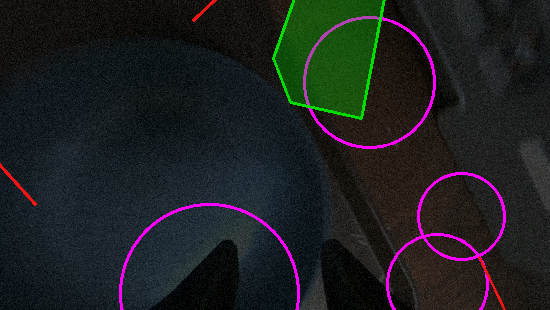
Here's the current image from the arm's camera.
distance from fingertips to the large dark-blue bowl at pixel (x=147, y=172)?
5.5 inches.

